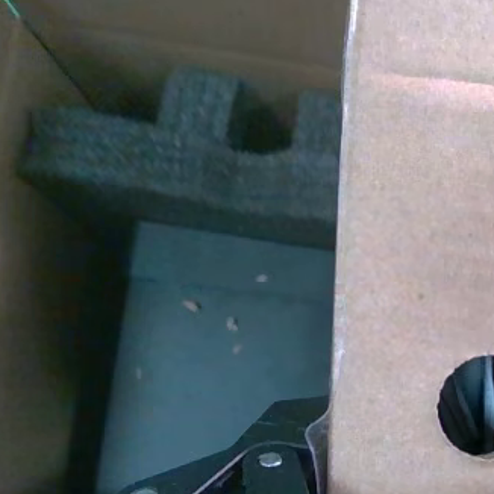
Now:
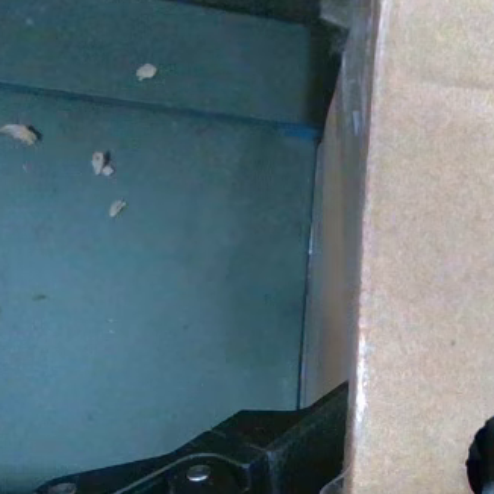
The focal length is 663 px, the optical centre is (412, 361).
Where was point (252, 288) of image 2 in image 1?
[309, 397]
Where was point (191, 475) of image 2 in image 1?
on the gripper
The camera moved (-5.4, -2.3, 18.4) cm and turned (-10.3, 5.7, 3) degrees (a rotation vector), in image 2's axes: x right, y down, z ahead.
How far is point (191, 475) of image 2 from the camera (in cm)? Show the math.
Match in image 1: it moves with the camera, so can't triangulate
Depth by eye ≈ 10.7 cm
